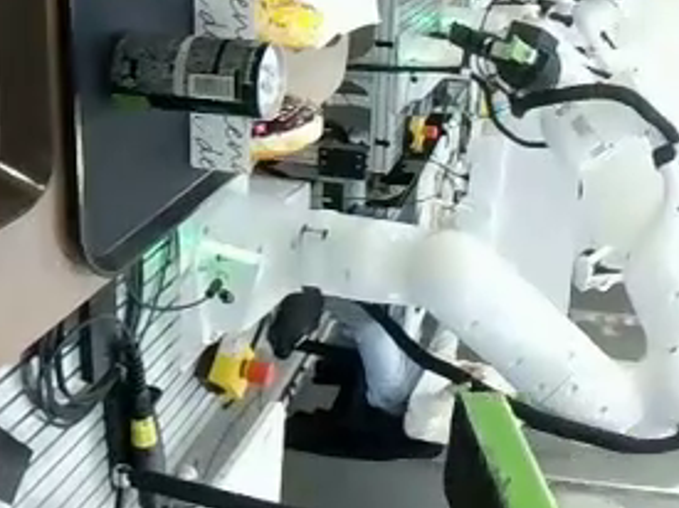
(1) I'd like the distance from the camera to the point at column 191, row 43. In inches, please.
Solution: ~22.6 inches.
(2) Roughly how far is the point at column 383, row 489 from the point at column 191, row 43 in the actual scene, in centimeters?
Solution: ~258.5 centimeters.
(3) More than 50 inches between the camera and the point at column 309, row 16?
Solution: No.
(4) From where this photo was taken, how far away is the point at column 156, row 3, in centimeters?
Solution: ~63.0 centimeters.
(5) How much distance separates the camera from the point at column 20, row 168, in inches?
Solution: ~18.9 inches.
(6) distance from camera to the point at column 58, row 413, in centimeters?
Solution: ~87.1 centimeters.
